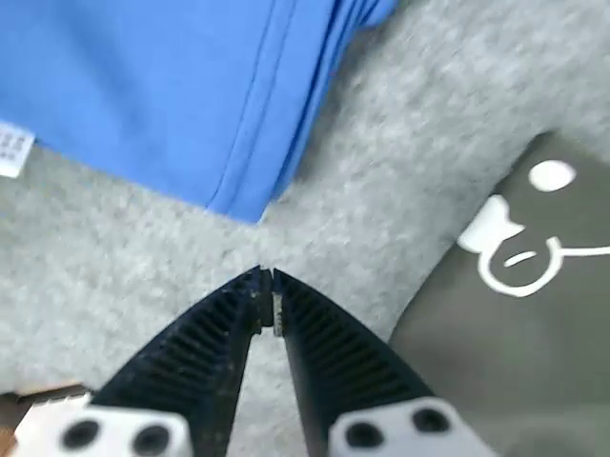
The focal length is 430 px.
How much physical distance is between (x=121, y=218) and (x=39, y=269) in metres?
0.059

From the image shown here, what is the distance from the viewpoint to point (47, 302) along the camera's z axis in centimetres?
21.9

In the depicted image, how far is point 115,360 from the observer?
23.9cm

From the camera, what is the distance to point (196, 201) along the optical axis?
16.7 centimetres

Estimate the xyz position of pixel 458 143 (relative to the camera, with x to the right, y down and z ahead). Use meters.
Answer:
(0.055, -0.027, 0.149)

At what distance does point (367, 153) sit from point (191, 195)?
0.068 metres

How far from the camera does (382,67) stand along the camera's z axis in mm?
139

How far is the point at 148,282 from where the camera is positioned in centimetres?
20.4

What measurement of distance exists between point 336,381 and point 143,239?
0.420 feet

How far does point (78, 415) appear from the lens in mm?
76

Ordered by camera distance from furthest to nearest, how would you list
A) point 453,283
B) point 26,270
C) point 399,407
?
1. point 26,270
2. point 453,283
3. point 399,407

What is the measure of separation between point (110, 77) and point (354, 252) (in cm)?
11.1

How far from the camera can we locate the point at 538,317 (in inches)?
6.50

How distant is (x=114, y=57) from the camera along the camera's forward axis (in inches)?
5.68

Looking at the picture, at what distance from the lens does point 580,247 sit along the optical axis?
5.92 inches

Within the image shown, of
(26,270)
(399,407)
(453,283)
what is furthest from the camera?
(26,270)

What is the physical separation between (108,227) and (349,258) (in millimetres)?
105

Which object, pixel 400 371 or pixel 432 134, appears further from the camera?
pixel 432 134

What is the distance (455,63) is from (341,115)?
0.127ft

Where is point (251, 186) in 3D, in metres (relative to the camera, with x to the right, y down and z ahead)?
(-0.018, -0.013, 0.159)

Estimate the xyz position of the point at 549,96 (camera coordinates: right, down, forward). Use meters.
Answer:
(0.080, -0.040, 0.139)

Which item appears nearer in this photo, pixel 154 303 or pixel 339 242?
pixel 339 242

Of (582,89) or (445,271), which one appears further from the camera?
(445,271)
